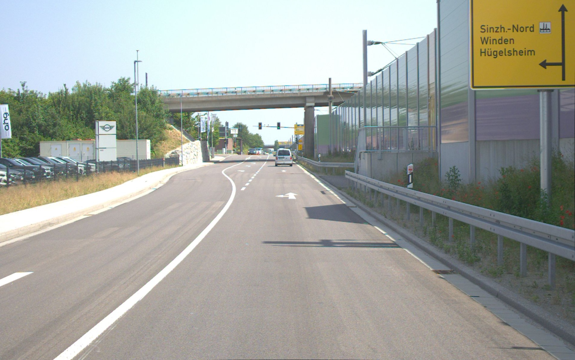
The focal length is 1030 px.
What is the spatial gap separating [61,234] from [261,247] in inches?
230

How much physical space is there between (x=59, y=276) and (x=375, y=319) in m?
5.62

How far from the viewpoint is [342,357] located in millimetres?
8315

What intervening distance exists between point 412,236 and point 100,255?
6.37 meters

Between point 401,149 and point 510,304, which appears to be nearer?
point 510,304

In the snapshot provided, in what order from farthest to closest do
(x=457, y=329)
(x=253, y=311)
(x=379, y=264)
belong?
(x=379, y=264) → (x=253, y=311) → (x=457, y=329)

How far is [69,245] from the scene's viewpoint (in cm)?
1903

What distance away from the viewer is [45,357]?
26.8ft

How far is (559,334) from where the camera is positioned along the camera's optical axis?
932 cm

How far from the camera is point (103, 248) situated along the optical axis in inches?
720

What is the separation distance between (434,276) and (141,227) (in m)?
10.8

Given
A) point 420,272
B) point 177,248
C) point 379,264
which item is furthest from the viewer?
point 177,248

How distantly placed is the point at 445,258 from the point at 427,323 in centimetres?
599

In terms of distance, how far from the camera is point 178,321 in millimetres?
10064

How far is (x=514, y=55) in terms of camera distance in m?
17.4

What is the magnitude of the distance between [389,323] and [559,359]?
1991mm

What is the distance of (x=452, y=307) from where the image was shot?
1100 centimetres

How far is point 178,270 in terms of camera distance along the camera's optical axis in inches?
567

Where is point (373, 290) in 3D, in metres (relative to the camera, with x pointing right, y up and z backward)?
(1.05, -1.36, -12.32)

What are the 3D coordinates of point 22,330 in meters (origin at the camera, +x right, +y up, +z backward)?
(-2.44, -1.42, -9.52)

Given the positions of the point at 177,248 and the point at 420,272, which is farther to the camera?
the point at 177,248

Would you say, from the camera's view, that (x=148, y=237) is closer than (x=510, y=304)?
No

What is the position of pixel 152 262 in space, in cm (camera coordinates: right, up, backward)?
(-201, -130, -1554)
